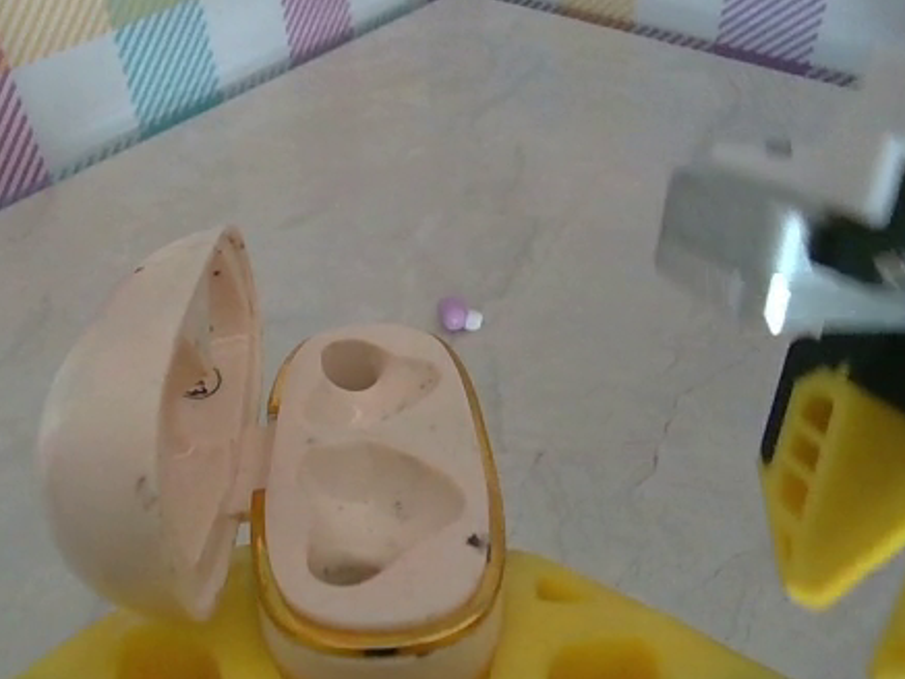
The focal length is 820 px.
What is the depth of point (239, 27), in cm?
72.6
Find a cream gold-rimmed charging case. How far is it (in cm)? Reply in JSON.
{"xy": [363, 483], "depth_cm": 7.8}
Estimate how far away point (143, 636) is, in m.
0.07
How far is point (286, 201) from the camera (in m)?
0.57
